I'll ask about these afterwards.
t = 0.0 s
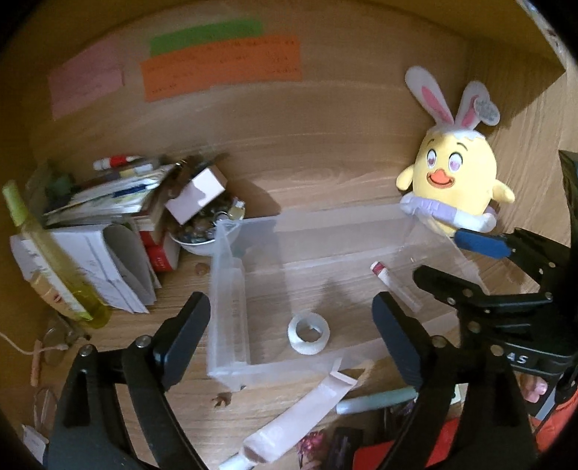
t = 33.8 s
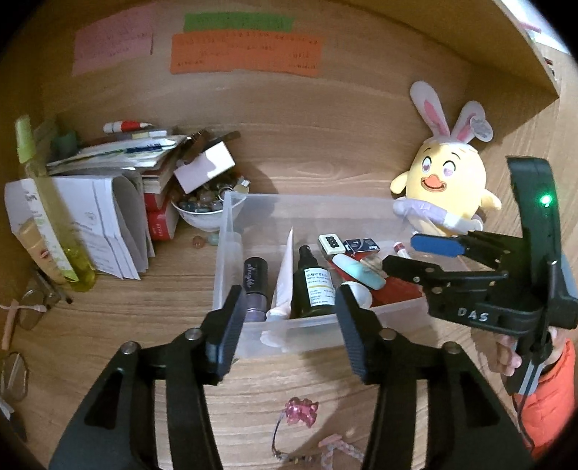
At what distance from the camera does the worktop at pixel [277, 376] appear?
around 17.4 centimetres

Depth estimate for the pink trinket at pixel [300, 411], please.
around 14.7 centimetres

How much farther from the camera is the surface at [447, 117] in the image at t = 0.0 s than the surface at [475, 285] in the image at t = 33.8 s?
15.7 centimetres

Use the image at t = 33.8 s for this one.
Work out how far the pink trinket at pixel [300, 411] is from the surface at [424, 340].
around 16.0 centimetres

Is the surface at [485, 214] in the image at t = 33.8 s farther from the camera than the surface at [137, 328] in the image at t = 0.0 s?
yes

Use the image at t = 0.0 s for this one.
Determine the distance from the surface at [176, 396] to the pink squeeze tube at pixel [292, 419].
around 11.8 centimetres

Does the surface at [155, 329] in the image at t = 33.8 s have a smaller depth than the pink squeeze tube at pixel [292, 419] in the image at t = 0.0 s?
no

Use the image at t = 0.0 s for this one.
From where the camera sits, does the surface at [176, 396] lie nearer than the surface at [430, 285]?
no

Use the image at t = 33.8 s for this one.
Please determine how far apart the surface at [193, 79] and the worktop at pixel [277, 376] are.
around 36.3 centimetres

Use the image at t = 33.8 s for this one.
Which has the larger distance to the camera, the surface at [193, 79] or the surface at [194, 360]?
the surface at [193, 79]

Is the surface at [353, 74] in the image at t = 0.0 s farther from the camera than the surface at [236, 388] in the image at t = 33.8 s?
yes

